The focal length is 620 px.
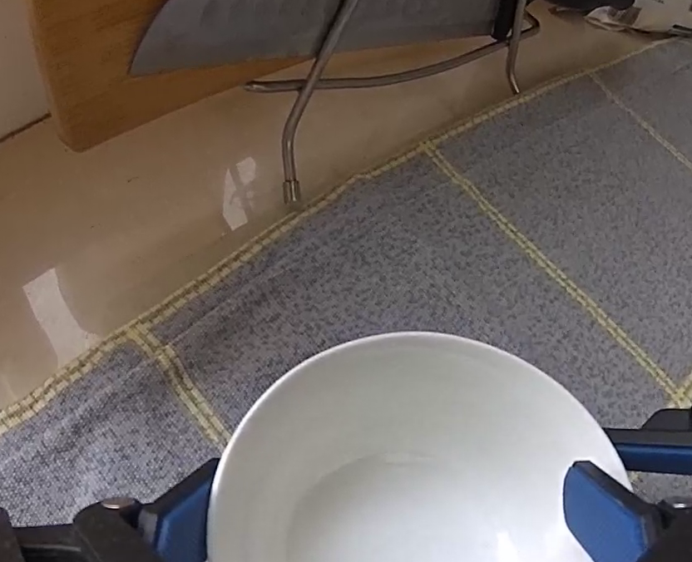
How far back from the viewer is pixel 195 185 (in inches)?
9.76

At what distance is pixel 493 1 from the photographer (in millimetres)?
259

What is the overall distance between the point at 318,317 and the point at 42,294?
0.103m

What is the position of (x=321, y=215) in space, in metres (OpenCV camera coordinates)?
(-0.010, -0.026, 0.247)

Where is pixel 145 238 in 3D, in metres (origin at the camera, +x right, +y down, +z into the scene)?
(-0.077, -0.017, 0.230)

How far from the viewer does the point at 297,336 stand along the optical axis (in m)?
0.213

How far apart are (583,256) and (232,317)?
15.5 centimetres

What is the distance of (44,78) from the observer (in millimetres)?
163

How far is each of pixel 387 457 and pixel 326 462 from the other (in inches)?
0.70

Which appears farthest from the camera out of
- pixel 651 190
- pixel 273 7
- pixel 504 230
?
pixel 651 190

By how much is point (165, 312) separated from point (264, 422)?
8.6 centimetres

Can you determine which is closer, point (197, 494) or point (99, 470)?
point (197, 494)

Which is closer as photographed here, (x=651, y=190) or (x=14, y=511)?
(x=14, y=511)

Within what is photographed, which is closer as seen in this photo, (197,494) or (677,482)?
(197,494)

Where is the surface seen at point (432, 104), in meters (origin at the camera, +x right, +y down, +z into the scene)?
(0.042, -0.089, 0.302)

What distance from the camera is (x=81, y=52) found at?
0.161 meters

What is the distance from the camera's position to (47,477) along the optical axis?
168 mm

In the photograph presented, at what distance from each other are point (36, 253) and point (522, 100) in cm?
24.8

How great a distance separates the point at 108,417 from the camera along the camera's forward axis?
182 mm

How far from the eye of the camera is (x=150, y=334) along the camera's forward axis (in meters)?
0.205

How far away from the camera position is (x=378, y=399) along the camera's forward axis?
159mm

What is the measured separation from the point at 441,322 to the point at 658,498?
0.352ft

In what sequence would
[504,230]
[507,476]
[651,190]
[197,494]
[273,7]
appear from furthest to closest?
[651,190] → [504,230] → [273,7] → [507,476] → [197,494]
